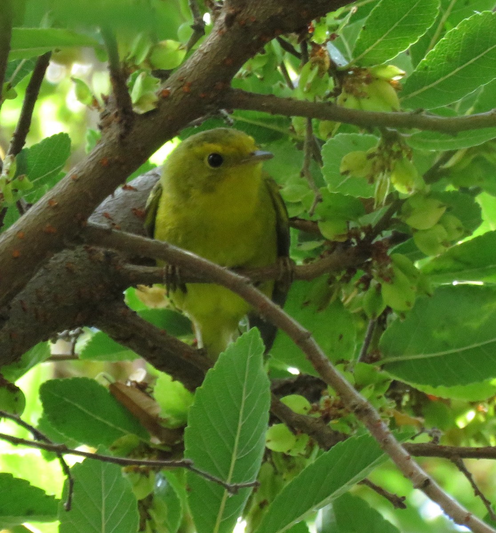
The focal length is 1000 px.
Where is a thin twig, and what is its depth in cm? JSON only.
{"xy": [29, 105], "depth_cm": 30.7}
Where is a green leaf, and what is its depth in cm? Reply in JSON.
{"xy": [87, 411], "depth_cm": 33.0}
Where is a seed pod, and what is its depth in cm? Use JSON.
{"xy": [399, 291], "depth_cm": 30.3}
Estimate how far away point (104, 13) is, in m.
0.154
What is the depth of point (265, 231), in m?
0.420
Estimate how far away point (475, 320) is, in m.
0.315
